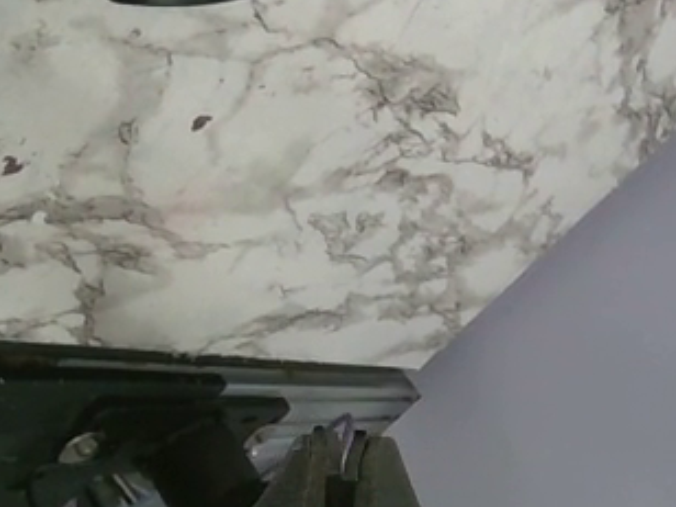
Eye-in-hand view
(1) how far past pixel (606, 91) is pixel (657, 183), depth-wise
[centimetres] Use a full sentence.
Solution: Taking pixel (606, 91) as the reference, pixel (657, 183) is farther away by 16.2 cm.
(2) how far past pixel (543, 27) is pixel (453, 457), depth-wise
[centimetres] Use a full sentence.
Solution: Taking pixel (543, 27) as the reference, pixel (453, 457) is farther away by 33.2 cm.
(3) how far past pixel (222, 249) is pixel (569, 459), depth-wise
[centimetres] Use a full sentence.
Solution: Taking pixel (222, 249) as the reference, pixel (569, 459) is farther away by 29.1 cm.
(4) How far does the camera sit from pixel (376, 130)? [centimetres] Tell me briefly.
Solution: By my estimate, pixel (376, 130) is 45.4 cm from the camera.
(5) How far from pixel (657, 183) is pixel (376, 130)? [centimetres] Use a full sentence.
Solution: The real-world distance between pixel (376, 130) and pixel (657, 183) is approximately 38.6 cm.
